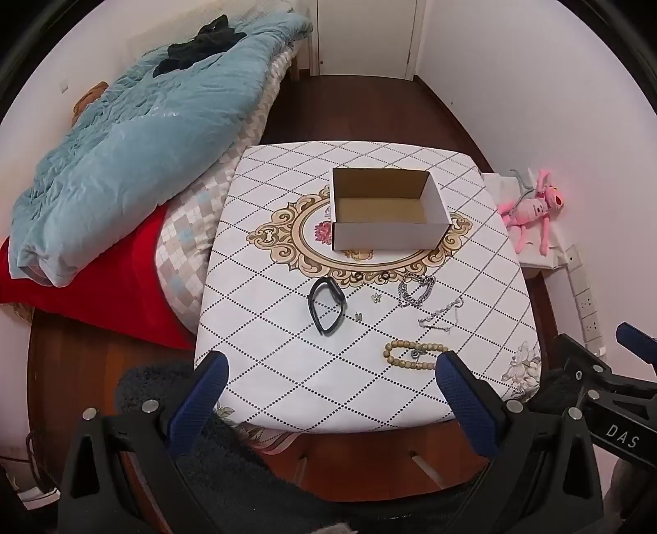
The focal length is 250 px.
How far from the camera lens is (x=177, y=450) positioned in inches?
2.16

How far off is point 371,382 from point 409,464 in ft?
1.86

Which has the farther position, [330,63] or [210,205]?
[330,63]

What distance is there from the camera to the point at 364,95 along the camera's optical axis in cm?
150.3

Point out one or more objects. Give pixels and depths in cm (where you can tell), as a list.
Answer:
- silver chain bracelet [416,290]
- blue quilt [136,136]: 30.9 cm
- patterned table [288,370]: 32.2 cm
- red blanket [103,288]
- thin silver chain [442,314]
- pink plush toy [534,206]: 67.9 cm

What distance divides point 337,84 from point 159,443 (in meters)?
2.25

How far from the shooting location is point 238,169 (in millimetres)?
490

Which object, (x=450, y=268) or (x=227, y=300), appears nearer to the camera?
(x=227, y=300)

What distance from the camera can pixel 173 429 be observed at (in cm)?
5.6

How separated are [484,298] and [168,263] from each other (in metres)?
0.53

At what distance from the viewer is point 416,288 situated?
0.37 meters

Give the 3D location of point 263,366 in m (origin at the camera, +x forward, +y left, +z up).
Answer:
(0.323, 0.093, -0.119)

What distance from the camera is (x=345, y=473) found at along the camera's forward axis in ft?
1.97

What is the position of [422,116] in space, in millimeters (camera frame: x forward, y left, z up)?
(1400, -639, 1132)

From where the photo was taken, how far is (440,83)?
133.3cm

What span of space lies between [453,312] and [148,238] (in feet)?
1.70

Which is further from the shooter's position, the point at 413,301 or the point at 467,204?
the point at 467,204

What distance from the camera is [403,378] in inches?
12.46
